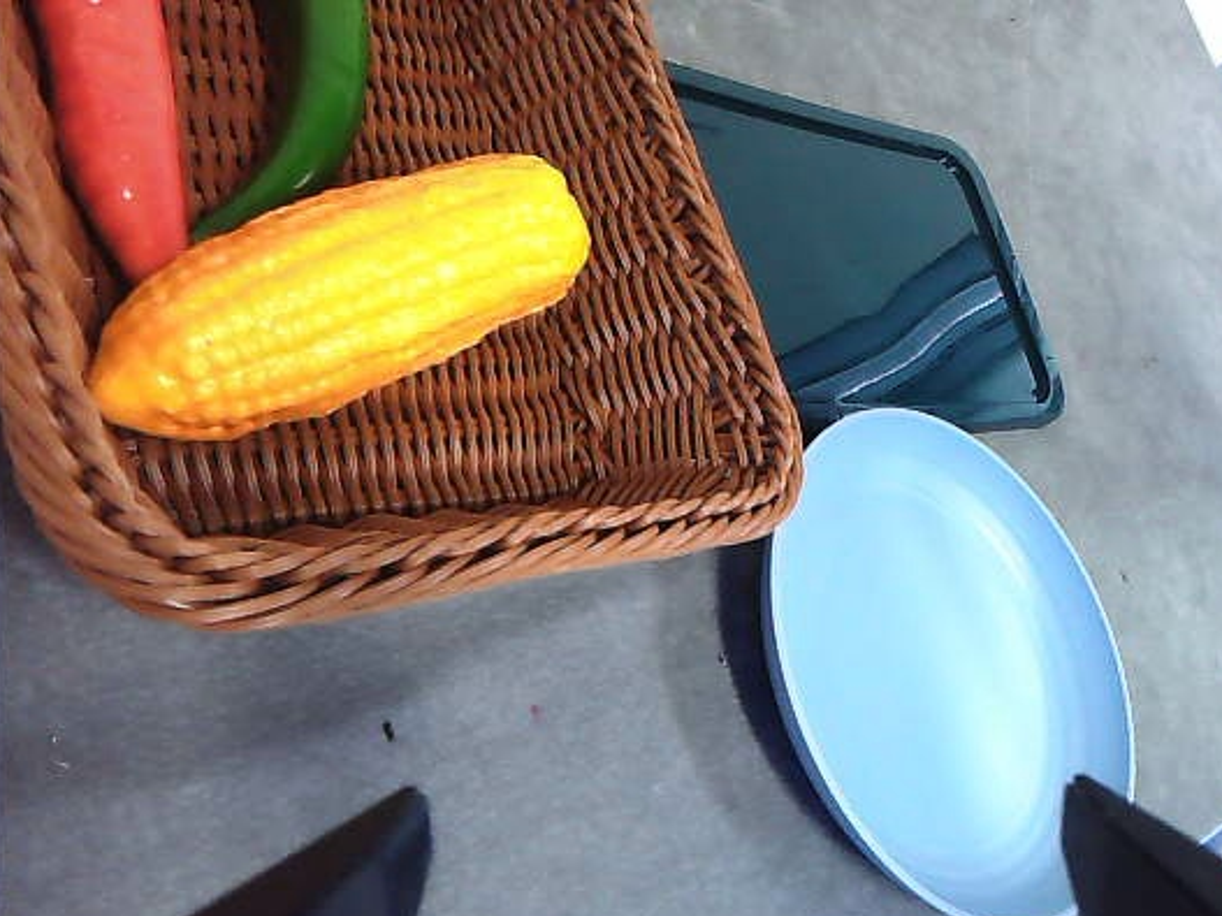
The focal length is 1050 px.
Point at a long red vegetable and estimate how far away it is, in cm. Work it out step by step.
Pixel: (100, 45)
Endpoints: (62, 144), (178, 123)
Size in pixels = sqrt((178 - 62)^2 + (144 - 123)^2) = 118 px
Real size ≈ 2.6 cm
Depth = focal length * real size / size in pixels = 1050 * 2.6 / 118 = 23.1 cm
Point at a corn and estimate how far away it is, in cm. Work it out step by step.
Pixel: (353, 288)
Endpoints: (294, 205), (373, 387)
Size in pixels = sqrt((373 - 294)^2 + (387 - 205)^2) = 198 px
Real size ≈ 4.6 cm
Depth = focal length * real size / size in pixels = 1050 * 4.6 / 198 = 24.4 cm
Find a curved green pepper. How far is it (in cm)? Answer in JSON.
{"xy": [318, 86], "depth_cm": 28.8}
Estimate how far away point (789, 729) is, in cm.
34.6
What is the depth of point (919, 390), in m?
0.476
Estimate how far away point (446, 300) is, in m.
0.264
